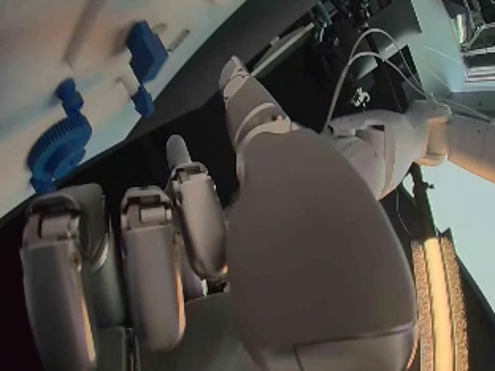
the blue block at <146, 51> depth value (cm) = 10.9
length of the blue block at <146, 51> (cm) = 2.9
